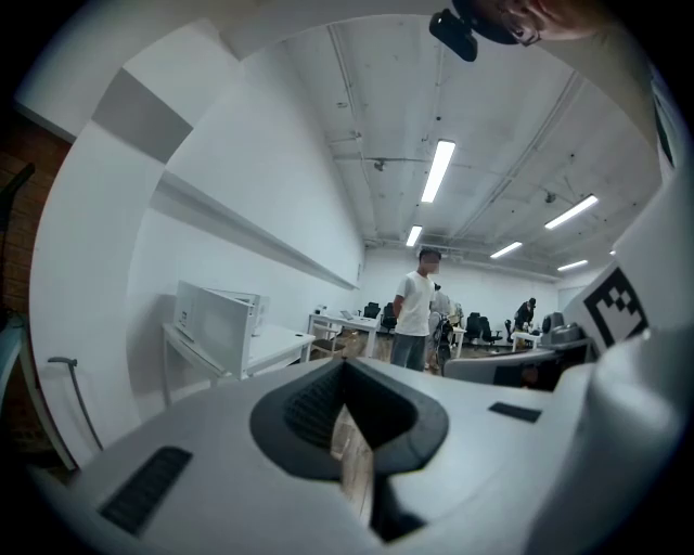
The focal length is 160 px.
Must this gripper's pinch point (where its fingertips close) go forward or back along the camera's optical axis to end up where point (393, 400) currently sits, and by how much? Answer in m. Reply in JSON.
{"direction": "back", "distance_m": 0.051}

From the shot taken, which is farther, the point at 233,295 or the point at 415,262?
the point at 415,262

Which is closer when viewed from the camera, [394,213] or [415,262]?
[394,213]

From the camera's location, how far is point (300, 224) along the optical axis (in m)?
1.60

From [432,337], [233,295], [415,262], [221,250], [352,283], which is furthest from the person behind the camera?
[415,262]

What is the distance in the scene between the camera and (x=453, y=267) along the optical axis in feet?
15.92

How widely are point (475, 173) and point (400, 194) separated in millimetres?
1361

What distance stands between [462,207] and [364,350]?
11.889ft

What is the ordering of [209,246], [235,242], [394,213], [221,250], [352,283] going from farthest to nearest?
[352,283], [394,213], [235,242], [221,250], [209,246]

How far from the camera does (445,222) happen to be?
3.56 meters

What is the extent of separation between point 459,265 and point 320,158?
523.7cm

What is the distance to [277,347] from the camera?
2.610 ft

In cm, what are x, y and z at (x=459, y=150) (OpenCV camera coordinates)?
(150.2, -168.9, 157.8)

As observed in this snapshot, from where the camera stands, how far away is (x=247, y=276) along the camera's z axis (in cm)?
121.3

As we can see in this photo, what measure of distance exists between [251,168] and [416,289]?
1.69m

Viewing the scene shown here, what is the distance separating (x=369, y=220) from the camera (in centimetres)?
393.4

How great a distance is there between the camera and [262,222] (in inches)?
43.05

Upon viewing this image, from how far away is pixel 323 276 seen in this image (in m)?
2.75

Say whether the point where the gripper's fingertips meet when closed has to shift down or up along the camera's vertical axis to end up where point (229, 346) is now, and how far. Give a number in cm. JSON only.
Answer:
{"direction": "down", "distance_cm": 17.5}

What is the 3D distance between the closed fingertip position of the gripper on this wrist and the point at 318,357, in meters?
2.81

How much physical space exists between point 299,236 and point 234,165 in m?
0.92

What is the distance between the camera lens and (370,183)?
2670 mm

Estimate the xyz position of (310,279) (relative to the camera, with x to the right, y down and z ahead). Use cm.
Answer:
(-50.4, 2.8, 231.1)

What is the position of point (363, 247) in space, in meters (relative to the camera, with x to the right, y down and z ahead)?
(0.584, -0.963, 5.239)

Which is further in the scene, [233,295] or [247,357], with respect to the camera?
[233,295]

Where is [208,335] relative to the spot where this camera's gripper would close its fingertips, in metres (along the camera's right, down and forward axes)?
(-0.531, 0.170, 0.387)

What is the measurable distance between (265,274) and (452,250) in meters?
5.38
